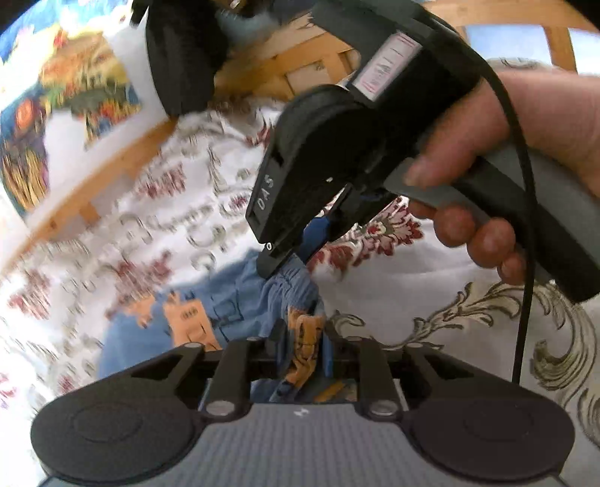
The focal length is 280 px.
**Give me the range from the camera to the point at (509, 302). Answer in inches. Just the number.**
4.9

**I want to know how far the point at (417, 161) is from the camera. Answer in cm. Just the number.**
8.9

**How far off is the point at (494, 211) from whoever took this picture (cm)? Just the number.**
7.9

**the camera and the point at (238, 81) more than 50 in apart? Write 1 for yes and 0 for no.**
0

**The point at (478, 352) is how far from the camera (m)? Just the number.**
0.121

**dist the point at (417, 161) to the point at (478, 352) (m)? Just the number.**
0.105

